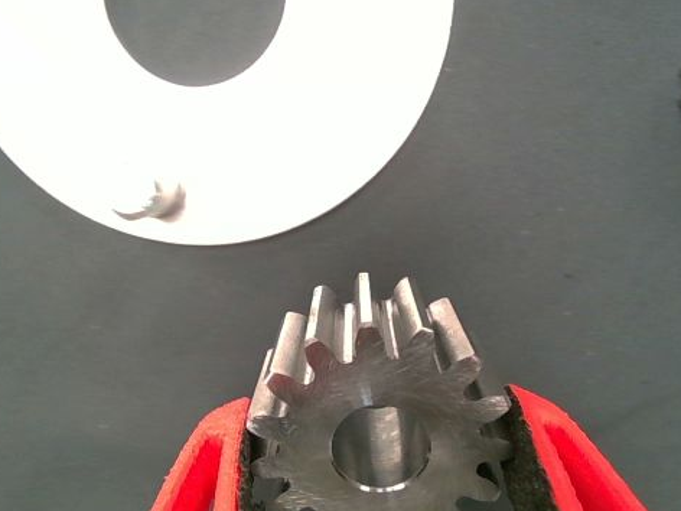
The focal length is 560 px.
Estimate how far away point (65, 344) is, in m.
0.17
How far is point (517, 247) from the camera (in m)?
0.17
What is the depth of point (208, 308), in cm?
16.9
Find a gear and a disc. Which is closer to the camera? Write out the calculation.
Gear: pixel (374, 406), depth ≈ 8.3 cm
Disc: pixel (269, 146), depth ≈ 15.5 cm
Compare the depths: 8.3 < 15.5
Closer to the camera: gear
